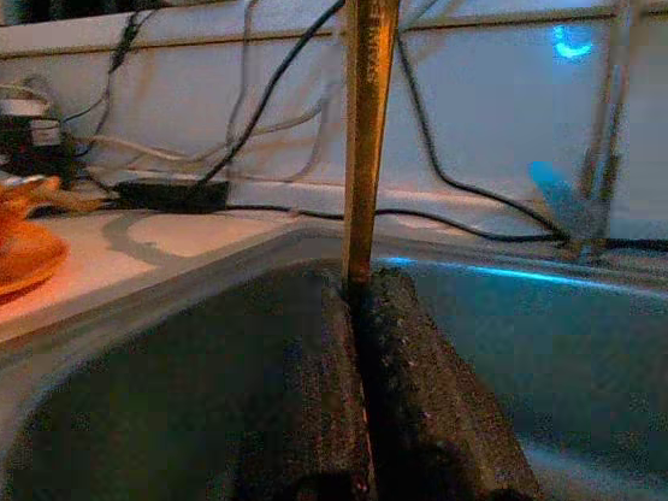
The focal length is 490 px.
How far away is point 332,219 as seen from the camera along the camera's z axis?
0.524m

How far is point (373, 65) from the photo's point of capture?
7.6 centimetres

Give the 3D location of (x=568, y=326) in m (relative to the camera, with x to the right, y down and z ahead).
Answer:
(0.178, 0.058, 0.371)

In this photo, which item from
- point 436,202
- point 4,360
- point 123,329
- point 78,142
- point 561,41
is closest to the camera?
point 4,360

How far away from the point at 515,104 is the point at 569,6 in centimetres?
8.1

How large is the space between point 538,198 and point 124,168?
519 mm

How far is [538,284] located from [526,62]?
0.189m

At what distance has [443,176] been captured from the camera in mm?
426

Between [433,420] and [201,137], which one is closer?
[433,420]

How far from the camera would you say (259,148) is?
549 mm

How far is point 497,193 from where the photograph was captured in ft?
1.474

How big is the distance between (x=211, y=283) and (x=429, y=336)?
297 mm

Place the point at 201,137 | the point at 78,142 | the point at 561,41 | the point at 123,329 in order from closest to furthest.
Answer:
the point at 123,329, the point at 561,41, the point at 201,137, the point at 78,142

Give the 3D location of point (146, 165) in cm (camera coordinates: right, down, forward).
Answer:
(-24.8, -11.2, 63.1)

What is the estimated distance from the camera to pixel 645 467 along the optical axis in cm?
36.3

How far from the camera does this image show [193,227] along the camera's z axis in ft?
1.640

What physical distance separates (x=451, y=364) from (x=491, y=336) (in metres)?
0.351

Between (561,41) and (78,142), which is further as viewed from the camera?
(78,142)

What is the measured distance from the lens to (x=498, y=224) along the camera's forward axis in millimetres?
450

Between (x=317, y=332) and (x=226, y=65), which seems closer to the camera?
(x=317, y=332)

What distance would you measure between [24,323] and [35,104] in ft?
1.575

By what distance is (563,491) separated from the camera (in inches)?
14.60

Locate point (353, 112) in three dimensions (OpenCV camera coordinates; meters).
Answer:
(0.003, -0.022, 0.079)
